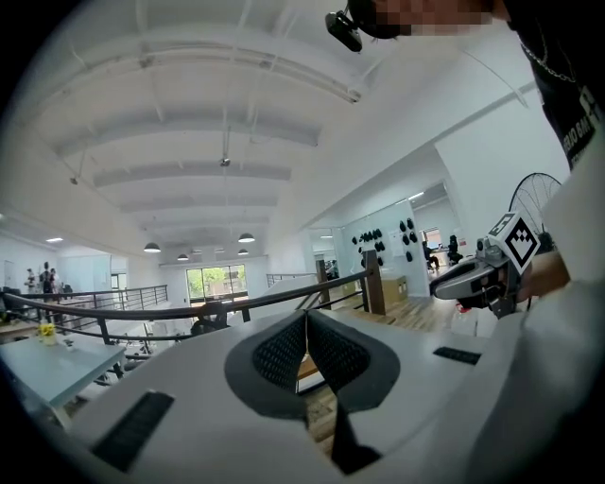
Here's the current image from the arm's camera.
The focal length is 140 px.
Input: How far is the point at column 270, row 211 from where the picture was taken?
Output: About 18.5 ft.
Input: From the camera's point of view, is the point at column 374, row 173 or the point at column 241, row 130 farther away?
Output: The point at column 241, row 130 is more distant.
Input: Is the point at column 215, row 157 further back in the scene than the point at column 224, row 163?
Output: Yes.
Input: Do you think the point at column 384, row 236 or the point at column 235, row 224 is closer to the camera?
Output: Looks like the point at column 384, row 236.
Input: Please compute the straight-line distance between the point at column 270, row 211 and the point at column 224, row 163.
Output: 12.6 ft
